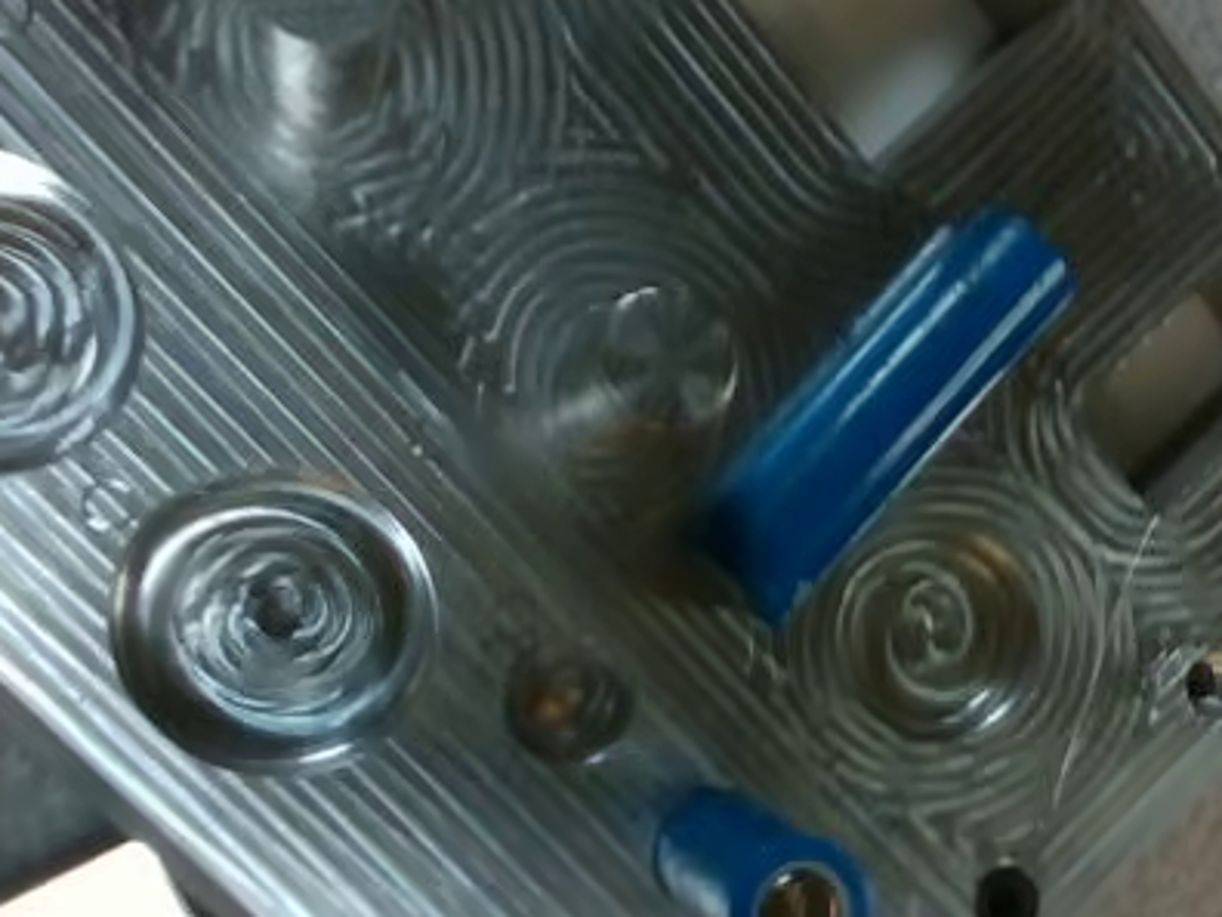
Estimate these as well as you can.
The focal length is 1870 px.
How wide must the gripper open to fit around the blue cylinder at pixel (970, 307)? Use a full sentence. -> The real-world width of the blue cylinder at pixel (970, 307) is close to 0.8 inches.
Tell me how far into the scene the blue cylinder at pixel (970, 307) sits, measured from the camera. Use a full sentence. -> The blue cylinder at pixel (970, 307) appears at a camera distance of 9.9 inches.
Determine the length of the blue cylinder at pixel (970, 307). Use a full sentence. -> The true length of the blue cylinder at pixel (970, 307), not its pixel size, is 2.4 inches.
